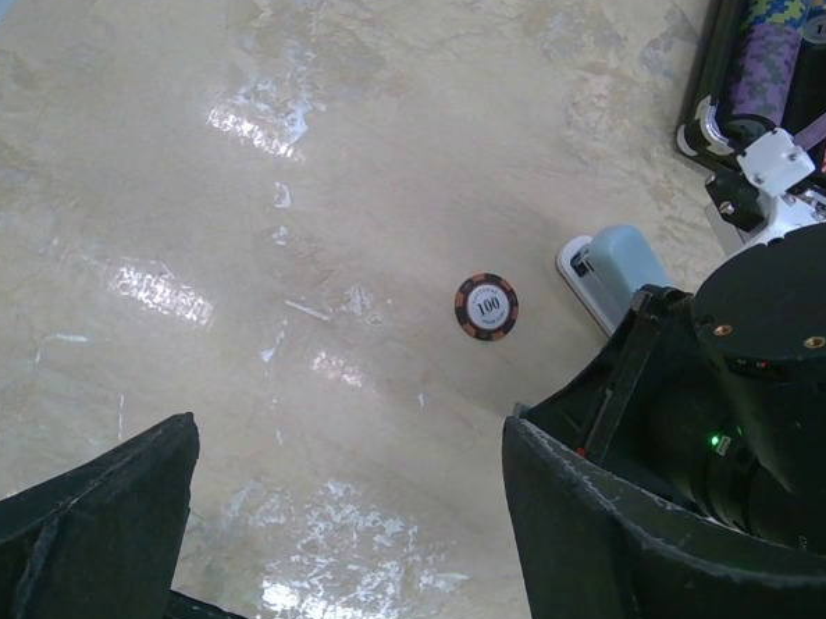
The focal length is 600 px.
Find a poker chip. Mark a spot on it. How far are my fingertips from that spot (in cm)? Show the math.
Where the fingertips would meet: pixel (349, 429), depth ≈ 14.8 cm
Poker chip: pixel (484, 298), depth ≈ 35.3 cm
Ahead = object depth - fingertip depth = 35.3 - 14.8 = 20.5 cm
Right of the fingertips ≈ 6.8 cm
Down from the fingertips ≈ -4.3 cm
Straight-line distance = sqrt(ahead^2 + right^2 + down^2) = sqrt(20.5^2 + 6.8^2 + (-4.3)^2) = 22.0 cm
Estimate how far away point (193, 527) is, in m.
0.306
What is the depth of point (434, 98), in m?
0.358
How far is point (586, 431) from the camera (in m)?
0.265
